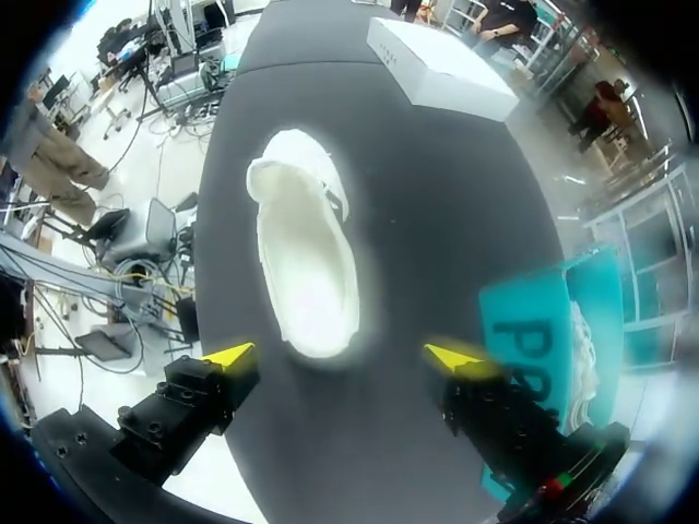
How much further away from here is the surface at x=519, y=250 than the surface at x=473, y=391, in cm? Tell me briefly.
=> 26.9 centimetres more distance.
For this image, is the surface at x=363, y=114 less than 14 centimetres away from the camera?
=> no
What depth would a depth sensor at the camera report for the surface at x=296, y=90, in cm? Tell me briefly.
=> The camera is 36.8 centimetres from the surface at x=296, y=90.
Which is farther away in this picture, the surface at x=193, y=342 or the surface at x=347, y=182? Tell me briefly.
=> The surface at x=193, y=342 is the more distant one.
Compute the depth of the surface at x=232, y=313 in camera coordinates. [cm] Tell me briefly.
=> About 26.7 centimetres from the camera.
